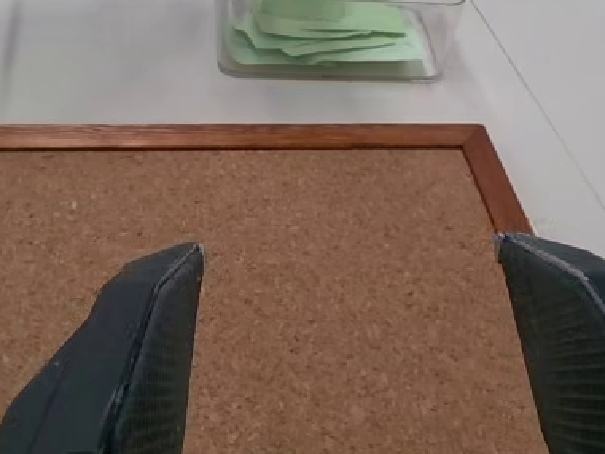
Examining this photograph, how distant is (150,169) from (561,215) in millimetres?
204

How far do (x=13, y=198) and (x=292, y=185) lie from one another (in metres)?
0.128

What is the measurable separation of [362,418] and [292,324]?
45 millimetres

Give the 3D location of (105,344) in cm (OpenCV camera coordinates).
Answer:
(-2.2, 1.3, 6.9)

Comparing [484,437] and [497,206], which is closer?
[484,437]

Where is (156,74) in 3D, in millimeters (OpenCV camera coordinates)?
(-83, -87, 353)

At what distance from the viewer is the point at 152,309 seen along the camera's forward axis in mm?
74

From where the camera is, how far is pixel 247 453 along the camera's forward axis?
8.54 inches

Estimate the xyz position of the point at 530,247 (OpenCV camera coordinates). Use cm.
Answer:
(3.4, 0.3, 9.3)

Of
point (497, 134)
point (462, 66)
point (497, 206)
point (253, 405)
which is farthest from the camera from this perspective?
point (462, 66)

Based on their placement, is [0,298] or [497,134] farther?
[497,134]

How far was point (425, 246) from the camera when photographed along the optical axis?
285 mm

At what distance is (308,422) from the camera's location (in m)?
0.226

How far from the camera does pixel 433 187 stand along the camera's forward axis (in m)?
0.310

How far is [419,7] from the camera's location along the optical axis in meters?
0.375

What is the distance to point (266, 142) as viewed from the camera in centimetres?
31.7

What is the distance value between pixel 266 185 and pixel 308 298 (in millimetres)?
66

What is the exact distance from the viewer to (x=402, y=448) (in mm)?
224

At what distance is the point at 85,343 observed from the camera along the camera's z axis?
70mm

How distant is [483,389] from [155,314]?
0.194 metres

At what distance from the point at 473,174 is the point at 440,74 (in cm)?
9.5

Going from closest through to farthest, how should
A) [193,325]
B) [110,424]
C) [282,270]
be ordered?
[110,424] < [193,325] < [282,270]
